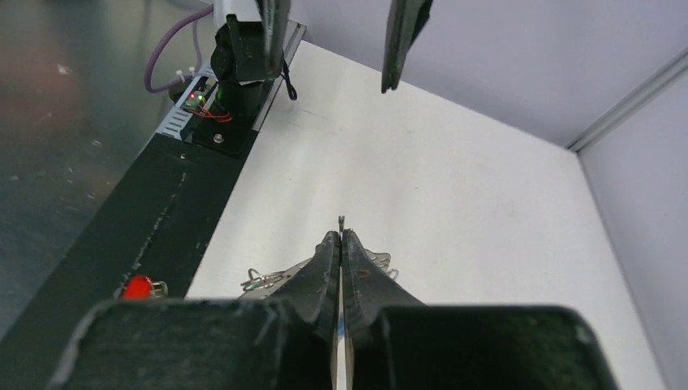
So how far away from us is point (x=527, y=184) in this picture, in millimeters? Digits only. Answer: 699
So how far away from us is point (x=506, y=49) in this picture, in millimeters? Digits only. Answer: 714
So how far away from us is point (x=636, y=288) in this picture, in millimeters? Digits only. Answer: 593
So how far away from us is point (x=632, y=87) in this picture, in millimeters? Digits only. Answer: 724
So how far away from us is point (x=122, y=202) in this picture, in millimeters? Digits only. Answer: 408
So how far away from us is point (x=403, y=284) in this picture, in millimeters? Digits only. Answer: 474
